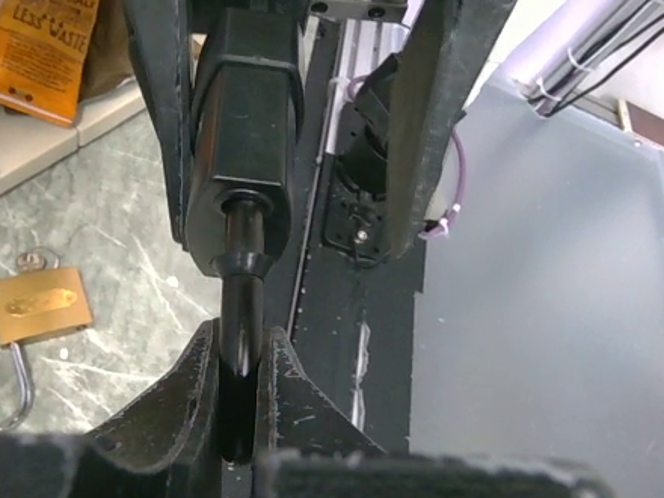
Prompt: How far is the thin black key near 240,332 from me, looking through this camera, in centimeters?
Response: In this image, the depth of the thin black key near 240,332 is roughly 11.5 centimetres.

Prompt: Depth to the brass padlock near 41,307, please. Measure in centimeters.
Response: Measured from the camera, the brass padlock near 41,307 is 41.5 centimetres away.

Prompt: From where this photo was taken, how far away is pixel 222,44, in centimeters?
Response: Pixel 222,44 sits 13.3 centimetres from the camera.

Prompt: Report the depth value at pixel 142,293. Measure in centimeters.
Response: Pixel 142,293 appears at a camera distance of 47.1 centimetres.

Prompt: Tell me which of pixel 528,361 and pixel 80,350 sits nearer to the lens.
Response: Of pixel 528,361 and pixel 80,350, the shallower in depth is pixel 80,350.

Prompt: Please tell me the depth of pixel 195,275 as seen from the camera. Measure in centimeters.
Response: From the viewpoint of this photo, pixel 195,275 is 50.1 centimetres away.

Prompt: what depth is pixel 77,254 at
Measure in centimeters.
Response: In camera coordinates, pixel 77,254 has a depth of 46.4 centimetres.

